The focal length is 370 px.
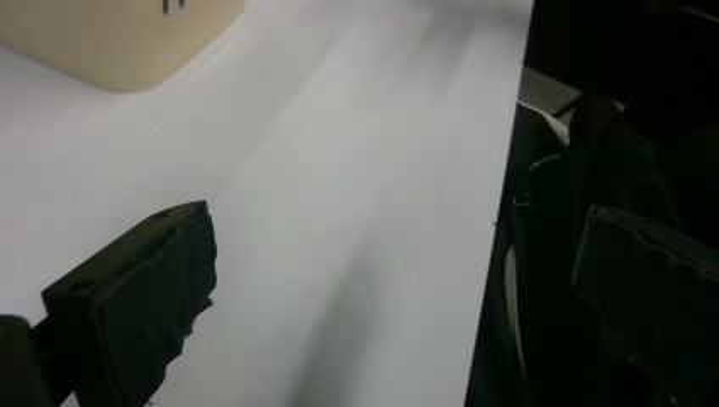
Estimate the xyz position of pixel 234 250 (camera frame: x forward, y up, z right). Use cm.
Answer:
(18.1, -2.3, -6.1)

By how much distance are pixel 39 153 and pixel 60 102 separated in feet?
0.12

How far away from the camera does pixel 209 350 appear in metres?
0.15

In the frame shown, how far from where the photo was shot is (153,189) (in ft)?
0.61

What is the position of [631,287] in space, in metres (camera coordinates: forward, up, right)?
(0.065, -0.015, 0.049)

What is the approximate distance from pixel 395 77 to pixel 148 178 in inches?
7.52

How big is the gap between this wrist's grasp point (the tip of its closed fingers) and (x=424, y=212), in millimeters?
117

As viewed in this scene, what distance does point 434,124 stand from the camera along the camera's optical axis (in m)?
0.27

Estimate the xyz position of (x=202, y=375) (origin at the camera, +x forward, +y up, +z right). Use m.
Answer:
(0.150, -0.071, -0.064)

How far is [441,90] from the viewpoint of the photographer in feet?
0.97

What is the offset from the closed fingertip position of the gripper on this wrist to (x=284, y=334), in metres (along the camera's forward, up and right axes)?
(0.054, -0.053, -0.044)

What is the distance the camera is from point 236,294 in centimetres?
17.1

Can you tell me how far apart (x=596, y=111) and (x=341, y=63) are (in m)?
0.24

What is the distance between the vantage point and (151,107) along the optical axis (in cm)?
21.2

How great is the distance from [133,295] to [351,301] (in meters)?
0.13

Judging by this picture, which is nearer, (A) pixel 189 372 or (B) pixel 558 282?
(A) pixel 189 372

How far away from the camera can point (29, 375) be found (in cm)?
5.0

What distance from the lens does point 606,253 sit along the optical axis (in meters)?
0.07

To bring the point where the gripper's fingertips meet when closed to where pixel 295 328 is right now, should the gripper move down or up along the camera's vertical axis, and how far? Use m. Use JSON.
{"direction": "down", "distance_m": 0.051}

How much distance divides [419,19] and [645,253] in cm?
33.4

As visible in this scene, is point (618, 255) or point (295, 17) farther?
point (295, 17)

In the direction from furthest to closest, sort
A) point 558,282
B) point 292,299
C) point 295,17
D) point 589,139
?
1. point 589,139
2. point 295,17
3. point 558,282
4. point 292,299

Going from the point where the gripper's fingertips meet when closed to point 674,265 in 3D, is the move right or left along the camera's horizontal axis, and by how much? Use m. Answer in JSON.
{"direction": "right", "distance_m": 0.041}

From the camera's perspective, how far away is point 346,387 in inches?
6.37

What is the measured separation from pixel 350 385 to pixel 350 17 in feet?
0.93

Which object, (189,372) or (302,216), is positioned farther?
(302,216)

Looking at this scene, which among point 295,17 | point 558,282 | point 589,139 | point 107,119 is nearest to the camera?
point 107,119
